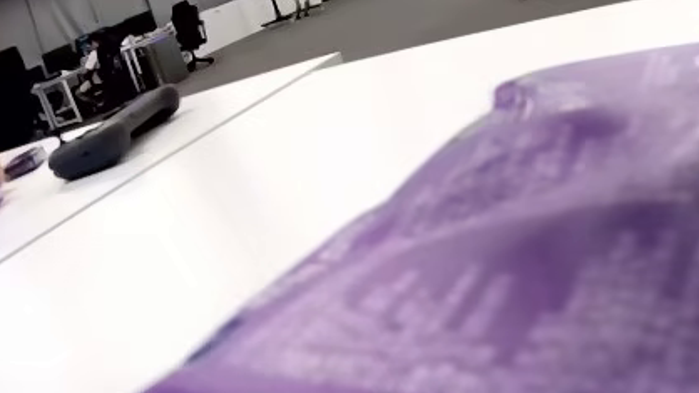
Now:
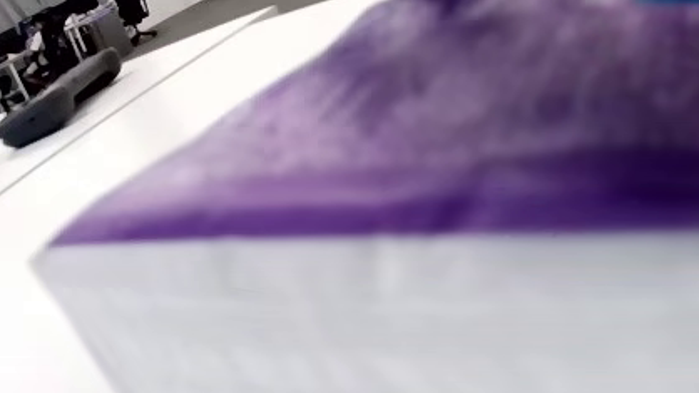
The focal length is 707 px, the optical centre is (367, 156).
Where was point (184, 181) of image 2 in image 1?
[296, 369]
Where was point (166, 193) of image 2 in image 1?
[276, 379]
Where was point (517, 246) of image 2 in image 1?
out of view
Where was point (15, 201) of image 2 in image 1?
[68, 241]
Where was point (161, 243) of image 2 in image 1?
out of view
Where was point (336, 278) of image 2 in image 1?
out of view
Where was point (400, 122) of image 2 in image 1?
[539, 351]
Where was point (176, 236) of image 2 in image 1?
out of view
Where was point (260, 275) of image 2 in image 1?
out of view
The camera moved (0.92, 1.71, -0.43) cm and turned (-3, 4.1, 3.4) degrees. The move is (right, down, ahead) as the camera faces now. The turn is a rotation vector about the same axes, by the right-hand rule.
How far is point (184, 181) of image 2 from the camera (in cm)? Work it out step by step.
Same point in image 1: (296, 369)
Lens distortion: too large to triangulate
Depth by eye ≈ 7.9 cm
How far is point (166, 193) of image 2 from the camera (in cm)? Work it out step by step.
Same point in image 1: (276, 379)
Lens distortion: too large to triangulate
Depth by eye ≈ 7.8 cm
